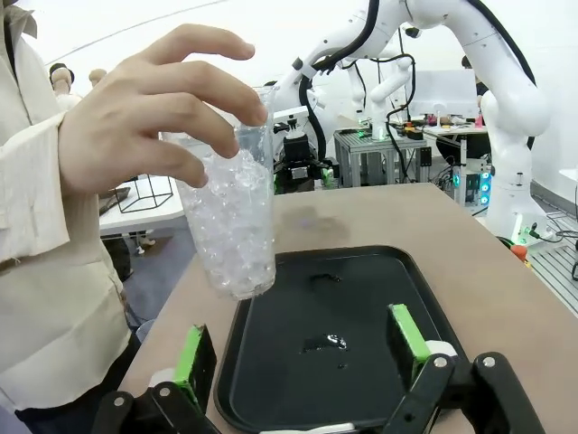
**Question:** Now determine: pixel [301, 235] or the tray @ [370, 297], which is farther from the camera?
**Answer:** pixel [301, 235]

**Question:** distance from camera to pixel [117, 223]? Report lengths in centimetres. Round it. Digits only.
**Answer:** 85

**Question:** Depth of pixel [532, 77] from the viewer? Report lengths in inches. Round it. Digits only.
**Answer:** 21

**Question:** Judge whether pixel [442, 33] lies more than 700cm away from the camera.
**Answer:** no

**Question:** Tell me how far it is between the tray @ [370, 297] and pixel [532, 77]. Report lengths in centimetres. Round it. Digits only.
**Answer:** 62

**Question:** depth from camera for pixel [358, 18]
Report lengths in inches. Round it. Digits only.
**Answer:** 24

